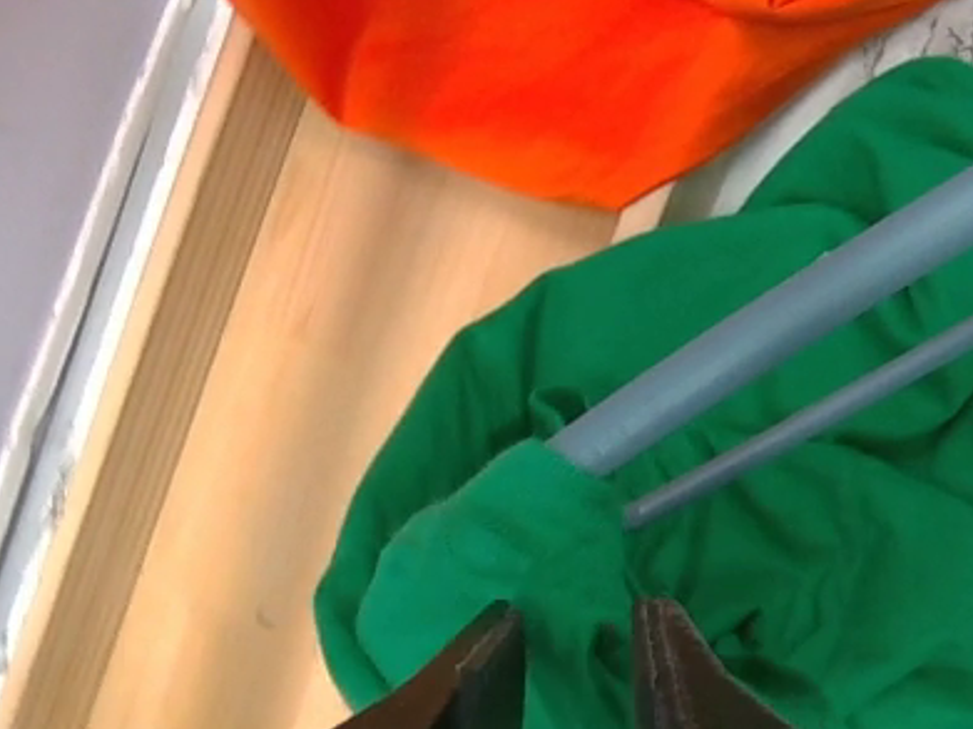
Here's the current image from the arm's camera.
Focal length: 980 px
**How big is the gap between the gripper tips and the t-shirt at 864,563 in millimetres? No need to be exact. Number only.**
243

